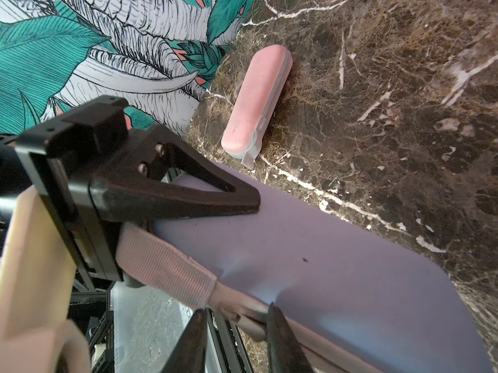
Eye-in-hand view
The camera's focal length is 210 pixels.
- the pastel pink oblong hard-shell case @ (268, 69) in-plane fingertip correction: Right by 5.3 centimeters, up by 10.4 centimeters
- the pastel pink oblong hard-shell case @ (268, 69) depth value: 33.5 centimeters
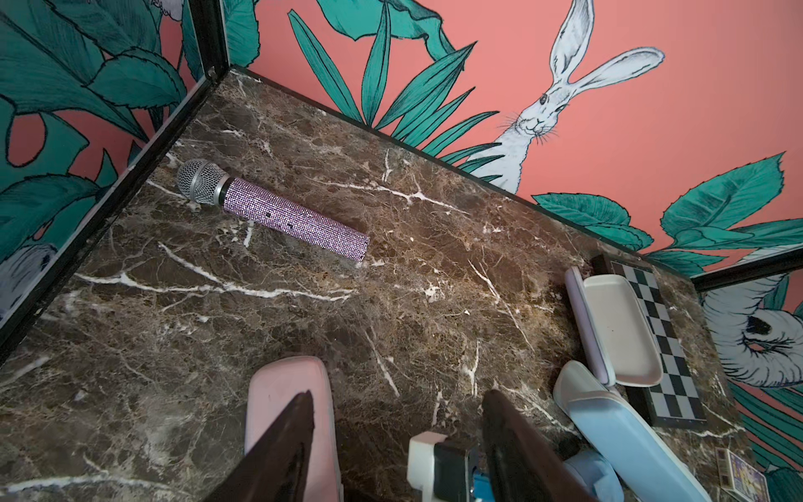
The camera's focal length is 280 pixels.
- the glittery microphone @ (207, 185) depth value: 32.9 centimeters
